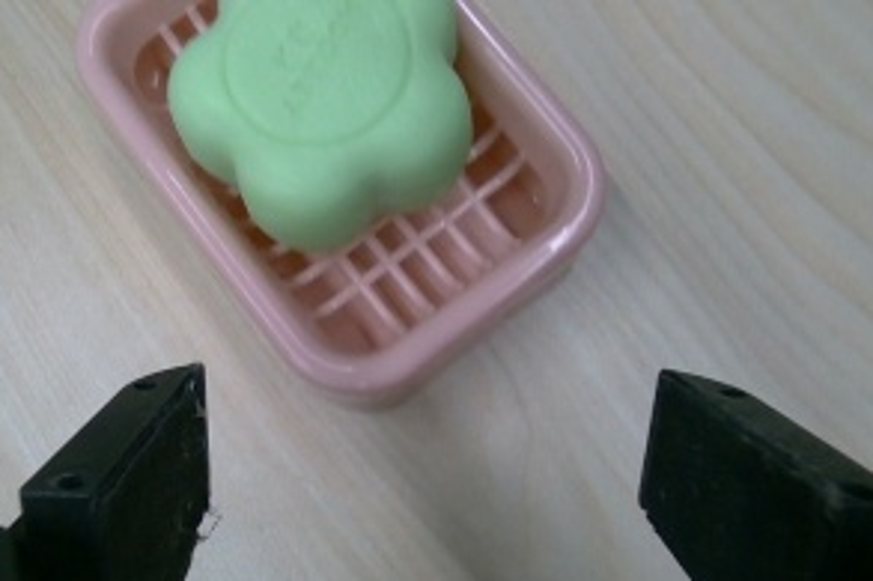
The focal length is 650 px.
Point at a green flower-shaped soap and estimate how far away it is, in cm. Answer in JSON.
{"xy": [317, 90], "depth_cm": 12.9}
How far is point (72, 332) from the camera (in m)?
0.18
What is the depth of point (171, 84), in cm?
13.9
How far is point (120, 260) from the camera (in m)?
0.18
